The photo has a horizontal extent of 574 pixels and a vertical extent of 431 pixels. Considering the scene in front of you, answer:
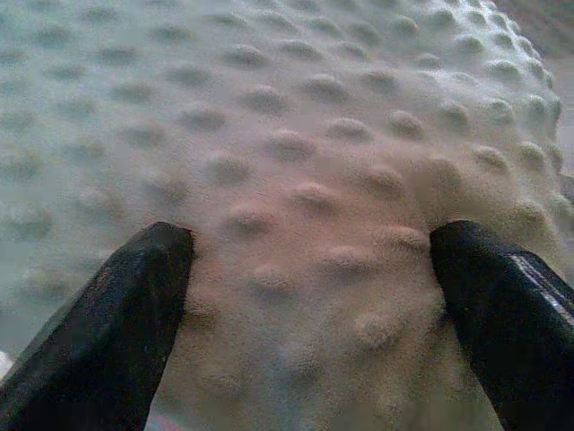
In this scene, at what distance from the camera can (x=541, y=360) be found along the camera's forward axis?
6.2cm

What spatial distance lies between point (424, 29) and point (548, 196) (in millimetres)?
81

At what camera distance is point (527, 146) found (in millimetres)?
120

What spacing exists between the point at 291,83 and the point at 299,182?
38 millimetres

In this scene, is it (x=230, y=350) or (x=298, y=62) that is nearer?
(x=230, y=350)

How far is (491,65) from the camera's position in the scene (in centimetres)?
14.2

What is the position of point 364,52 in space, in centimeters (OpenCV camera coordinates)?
(2.7, -5.9, 13.5)

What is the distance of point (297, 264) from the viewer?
0.296ft

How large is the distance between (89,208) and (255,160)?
1.81 inches

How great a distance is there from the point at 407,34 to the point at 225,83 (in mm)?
79

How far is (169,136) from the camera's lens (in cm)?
10.6

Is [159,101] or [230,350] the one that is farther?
[159,101]

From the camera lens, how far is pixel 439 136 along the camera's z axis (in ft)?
0.379

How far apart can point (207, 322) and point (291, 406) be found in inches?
1.07

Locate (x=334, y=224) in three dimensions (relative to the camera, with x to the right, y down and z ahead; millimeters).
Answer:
(12, 3, 96)

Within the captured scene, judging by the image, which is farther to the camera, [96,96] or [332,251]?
[96,96]

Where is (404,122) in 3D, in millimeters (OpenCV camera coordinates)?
(36, -28, 116)

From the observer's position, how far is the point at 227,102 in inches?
4.42

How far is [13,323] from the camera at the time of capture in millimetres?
82

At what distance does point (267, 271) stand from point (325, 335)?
0.020 metres

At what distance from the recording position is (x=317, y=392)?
81mm
